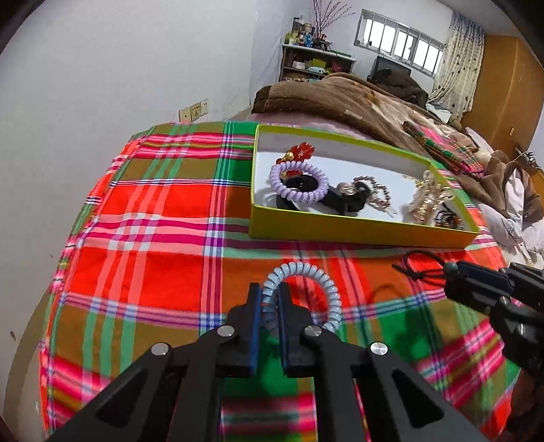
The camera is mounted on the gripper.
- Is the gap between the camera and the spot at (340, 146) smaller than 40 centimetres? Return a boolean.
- True
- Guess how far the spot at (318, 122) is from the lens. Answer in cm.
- 40.1 centimetres.
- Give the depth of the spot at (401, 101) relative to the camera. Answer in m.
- 1.251 metres.
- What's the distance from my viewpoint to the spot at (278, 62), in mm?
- 1721 millimetres.
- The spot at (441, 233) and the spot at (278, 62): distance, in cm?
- 223.7 centimetres.
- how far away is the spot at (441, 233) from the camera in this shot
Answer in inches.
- 6.5 inches.
